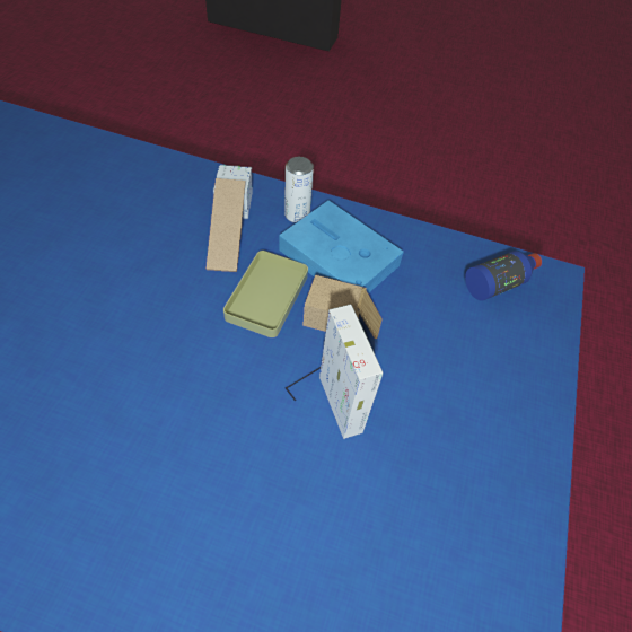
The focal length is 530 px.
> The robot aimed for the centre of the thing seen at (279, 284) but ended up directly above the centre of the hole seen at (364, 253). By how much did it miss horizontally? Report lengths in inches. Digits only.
8
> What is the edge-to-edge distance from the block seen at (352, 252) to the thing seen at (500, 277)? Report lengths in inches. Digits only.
5
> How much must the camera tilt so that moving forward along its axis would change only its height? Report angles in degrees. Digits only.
35
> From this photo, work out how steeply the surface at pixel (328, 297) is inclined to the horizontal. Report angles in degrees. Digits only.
0
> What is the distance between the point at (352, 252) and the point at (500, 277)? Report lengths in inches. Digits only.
11
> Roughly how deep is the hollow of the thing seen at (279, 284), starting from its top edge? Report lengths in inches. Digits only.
1
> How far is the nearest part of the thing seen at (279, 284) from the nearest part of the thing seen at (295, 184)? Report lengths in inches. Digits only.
4
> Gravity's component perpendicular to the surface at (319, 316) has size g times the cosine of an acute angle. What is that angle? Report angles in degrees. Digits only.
90
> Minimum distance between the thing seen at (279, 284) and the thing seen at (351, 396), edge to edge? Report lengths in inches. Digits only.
4
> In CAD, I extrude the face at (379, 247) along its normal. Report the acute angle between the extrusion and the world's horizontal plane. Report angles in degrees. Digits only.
90
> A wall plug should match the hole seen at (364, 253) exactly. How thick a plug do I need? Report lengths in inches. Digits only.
1
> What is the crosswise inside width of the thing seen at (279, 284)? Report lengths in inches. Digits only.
4
